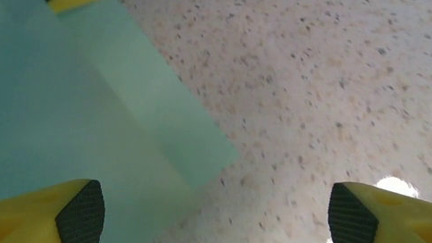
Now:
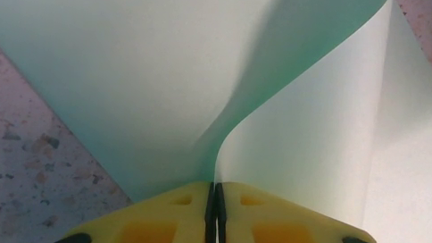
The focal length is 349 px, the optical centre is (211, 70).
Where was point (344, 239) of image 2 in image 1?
on the gripper
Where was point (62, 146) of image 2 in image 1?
out of view
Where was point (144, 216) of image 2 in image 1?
on the gripper
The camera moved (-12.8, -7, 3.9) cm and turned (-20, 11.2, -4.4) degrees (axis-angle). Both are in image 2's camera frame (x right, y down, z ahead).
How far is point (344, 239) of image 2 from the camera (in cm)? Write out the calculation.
Same point in image 1: it moves with the camera, so can't triangulate
Depth by eye ≈ 6.0 cm
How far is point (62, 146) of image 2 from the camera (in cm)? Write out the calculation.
Same point in image 1: out of view, so can't triangulate
Depth by eye ≈ 8.4 cm
